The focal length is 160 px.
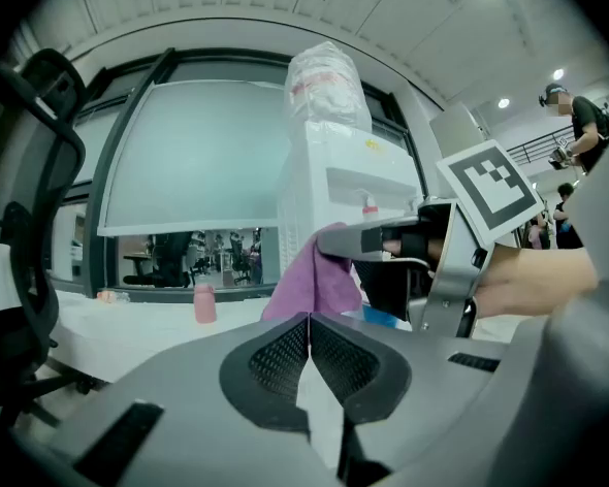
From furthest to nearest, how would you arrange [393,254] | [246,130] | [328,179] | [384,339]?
[246,130], [328,179], [393,254], [384,339]

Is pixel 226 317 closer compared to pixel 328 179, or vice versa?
pixel 328 179

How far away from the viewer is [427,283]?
110 mm

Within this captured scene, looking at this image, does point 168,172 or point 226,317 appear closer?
point 226,317

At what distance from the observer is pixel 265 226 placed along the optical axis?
0.855 meters

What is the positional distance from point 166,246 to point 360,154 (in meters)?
1.027

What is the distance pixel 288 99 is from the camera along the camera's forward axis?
362 mm

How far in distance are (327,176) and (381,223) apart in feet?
0.504

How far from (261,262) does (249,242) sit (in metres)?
0.135

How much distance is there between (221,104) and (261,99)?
0.303 meters

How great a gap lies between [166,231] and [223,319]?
581 mm

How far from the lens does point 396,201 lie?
312 mm

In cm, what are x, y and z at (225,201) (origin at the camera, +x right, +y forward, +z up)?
(-43.8, 79.2, 23.0)

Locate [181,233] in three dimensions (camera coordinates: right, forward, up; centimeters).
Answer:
(-70.1, 75.1, 5.1)

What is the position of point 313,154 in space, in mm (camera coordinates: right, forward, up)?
(13, 215, 135)

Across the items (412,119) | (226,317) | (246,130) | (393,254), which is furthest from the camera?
(412,119)

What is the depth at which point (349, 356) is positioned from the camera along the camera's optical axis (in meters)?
0.064

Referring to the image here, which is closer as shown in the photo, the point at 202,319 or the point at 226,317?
the point at 202,319

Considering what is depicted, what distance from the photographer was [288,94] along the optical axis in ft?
1.186

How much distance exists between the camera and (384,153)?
0.266m

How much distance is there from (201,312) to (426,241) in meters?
0.618

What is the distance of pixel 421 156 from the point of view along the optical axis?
4.116 feet

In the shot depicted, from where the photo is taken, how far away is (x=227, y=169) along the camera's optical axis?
80.1 centimetres
